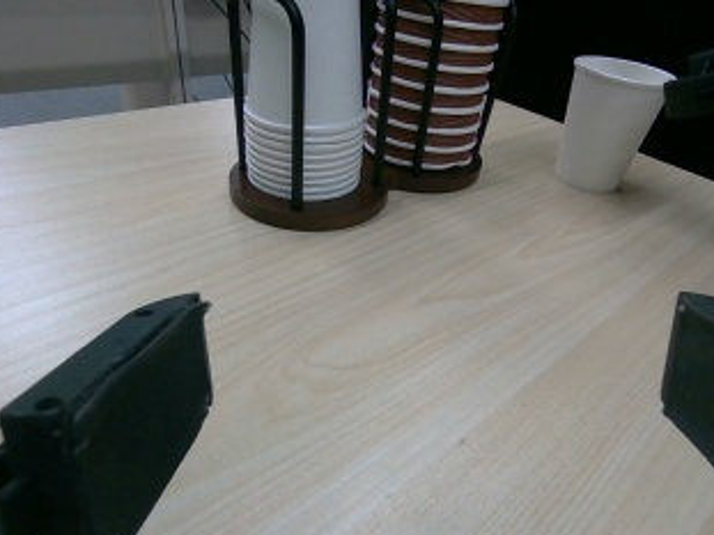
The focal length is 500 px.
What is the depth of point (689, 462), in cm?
20.0
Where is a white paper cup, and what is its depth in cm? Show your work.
Pixel: (609, 122)
Endpoints: (599, 191), (626, 61)
Size in pixels = √((626 - 599)² + (191 - 61)²) = 133 px
Real size ≈ 10.6 cm
Distance from the camera = focal length · real size / size in pixels = 500 · 10.6 / 133 = 39.8 cm
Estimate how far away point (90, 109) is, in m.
1.715
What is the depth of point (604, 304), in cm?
28.4
